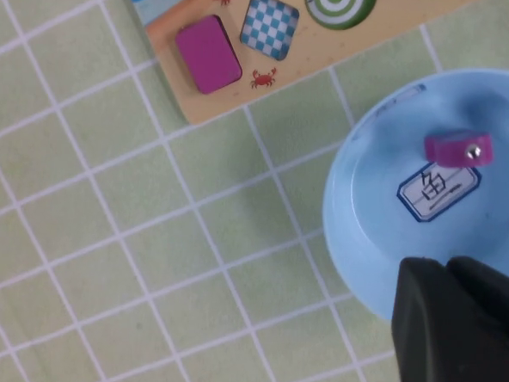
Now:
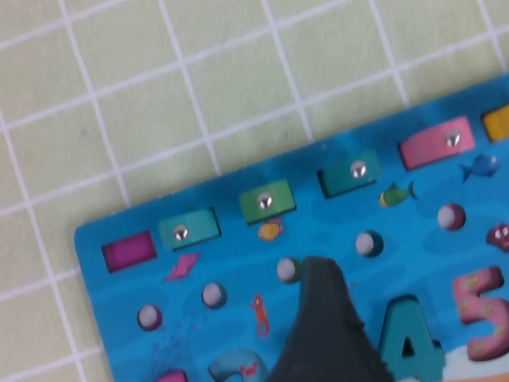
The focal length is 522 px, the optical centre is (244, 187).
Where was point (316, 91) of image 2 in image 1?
out of view
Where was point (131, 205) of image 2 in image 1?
out of view
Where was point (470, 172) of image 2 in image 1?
out of view
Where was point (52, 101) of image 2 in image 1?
out of view
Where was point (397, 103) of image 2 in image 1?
out of view
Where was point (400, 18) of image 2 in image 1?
out of view
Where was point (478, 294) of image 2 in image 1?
out of view
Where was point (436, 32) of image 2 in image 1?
out of view
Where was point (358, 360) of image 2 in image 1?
on the gripper
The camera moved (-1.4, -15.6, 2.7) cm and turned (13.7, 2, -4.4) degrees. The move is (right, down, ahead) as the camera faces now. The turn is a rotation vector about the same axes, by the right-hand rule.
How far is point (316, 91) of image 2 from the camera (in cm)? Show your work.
Match in image 1: out of view, so can't triangulate
Depth ≈ 25.3 cm
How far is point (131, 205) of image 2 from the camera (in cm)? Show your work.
Match in image 1: out of view, so can't triangulate
Depth ≈ 26.2 cm
